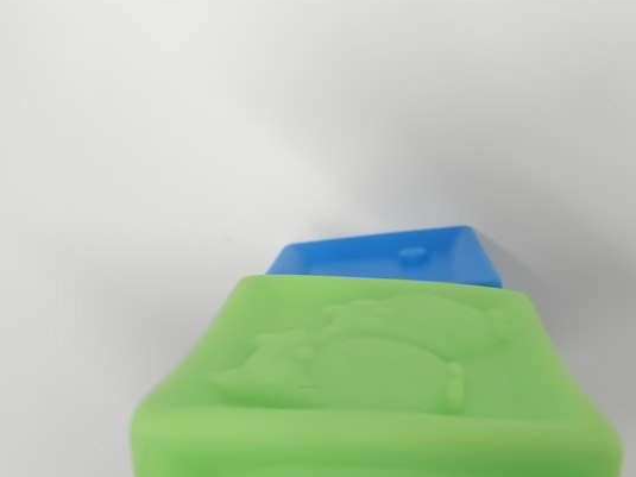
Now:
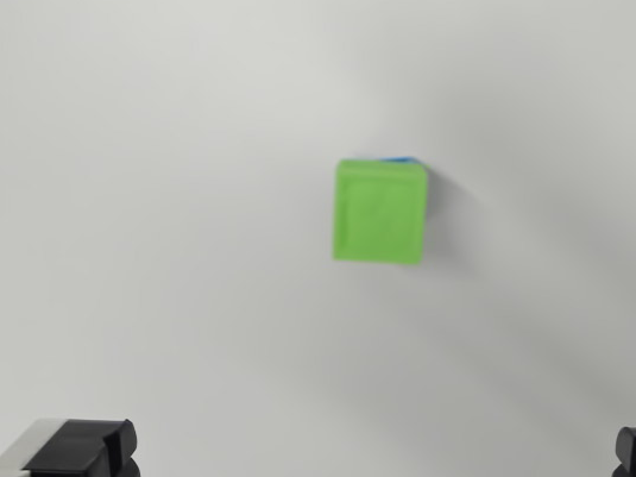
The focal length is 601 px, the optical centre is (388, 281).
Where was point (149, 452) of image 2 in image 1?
out of view
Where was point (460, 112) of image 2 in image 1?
[601, 106]
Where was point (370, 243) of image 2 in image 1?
out of view
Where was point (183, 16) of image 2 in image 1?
out of view
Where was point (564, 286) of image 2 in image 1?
out of view
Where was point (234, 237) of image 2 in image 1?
[19, 422]
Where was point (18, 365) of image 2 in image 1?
out of view
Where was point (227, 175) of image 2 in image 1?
out of view
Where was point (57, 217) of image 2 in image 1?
out of view
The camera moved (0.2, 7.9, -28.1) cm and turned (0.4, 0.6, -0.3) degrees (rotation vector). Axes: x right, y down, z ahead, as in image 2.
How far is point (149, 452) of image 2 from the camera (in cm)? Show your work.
Same point in image 1: out of view, so can't triangulate
Depth ≈ 52.0 cm
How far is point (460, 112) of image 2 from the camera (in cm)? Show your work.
Same point in image 1: (601, 106)
Lens distortion: small
Corrected for the turn = (601, 106) rotated by (-0.4, -0.6, 0.3) degrees = (594, 112)
Disparity in x = 594 − 460 = 134 px
Pixels from centre = 594 − 388 = 206 px
Depth = (focal length × move right − pixels from centre × move ahead) / disparity = (601 × 0.2 − 206 × (-28.1)) / 134 = (120.2 − (-5788.6)) / 134 = 5908.8 / 134 = 44.1 cm
